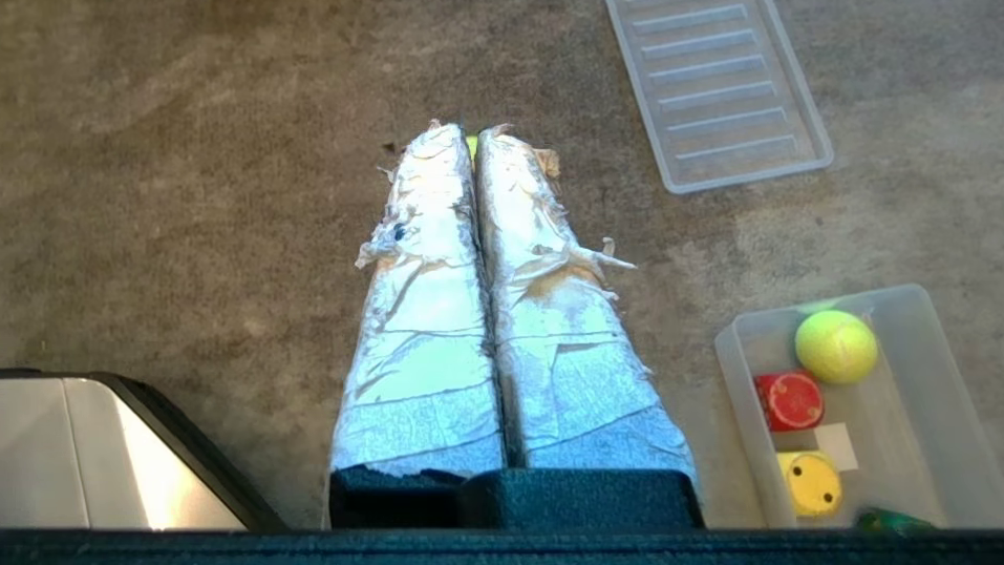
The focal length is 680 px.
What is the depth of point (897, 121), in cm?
74.5
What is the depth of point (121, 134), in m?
0.780
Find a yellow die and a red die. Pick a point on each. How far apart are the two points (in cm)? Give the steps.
Yellow die: pixel (811, 483), depth ≈ 59.0 cm
Red die: pixel (788, 400), depth ≈ 61.3 cm
Gap in the image plane ≈ 6.6 cm
Depth gap = 61.3 - 59.0 = 2.3 cm
Straight-line distance = sqrt(gap in the image plane^2 + depth gap^2) = sqrt(6.6^2 + 2.3^2) = 7.0 cm
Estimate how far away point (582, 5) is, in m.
0.802
